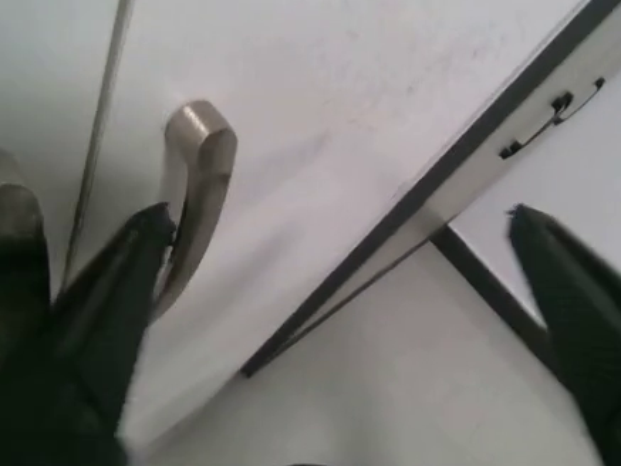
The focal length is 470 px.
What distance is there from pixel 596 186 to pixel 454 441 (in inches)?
24.01

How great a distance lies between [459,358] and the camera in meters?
1.121

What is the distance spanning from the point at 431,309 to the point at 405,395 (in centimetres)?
26.4

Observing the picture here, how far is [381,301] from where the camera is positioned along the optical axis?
108.6cm

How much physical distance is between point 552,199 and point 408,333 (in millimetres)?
435

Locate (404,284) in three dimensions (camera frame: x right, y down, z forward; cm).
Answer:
(23.4, 13.0, 115.8)

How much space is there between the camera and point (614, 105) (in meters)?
0.865

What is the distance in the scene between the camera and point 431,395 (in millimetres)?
1009

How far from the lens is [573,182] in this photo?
0.967 metres

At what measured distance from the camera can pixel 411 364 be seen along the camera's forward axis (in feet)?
3.376

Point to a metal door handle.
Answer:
(201, 186)

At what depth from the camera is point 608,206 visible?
946mm

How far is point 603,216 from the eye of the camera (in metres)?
0.961

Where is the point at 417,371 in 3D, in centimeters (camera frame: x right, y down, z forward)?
(23.7, 30.9, 102.6)
